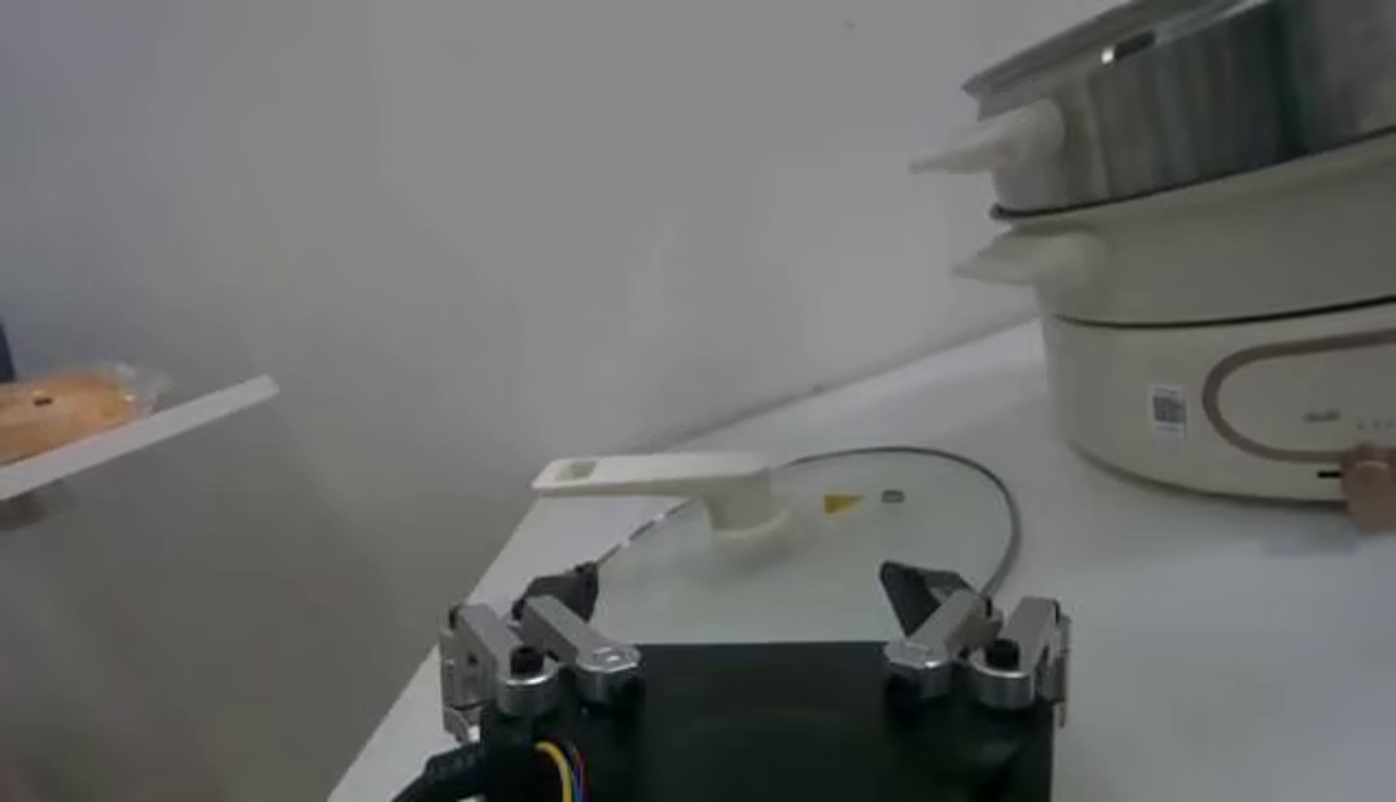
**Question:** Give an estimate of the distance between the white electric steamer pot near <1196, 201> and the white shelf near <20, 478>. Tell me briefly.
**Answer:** It's about 60.1 centimeters.

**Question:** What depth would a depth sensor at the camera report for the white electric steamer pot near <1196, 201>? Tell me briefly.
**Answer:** 27.1 centimeters, roughly.

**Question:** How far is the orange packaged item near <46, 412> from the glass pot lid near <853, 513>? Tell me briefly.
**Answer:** My estimate is 49.6 centimeters.

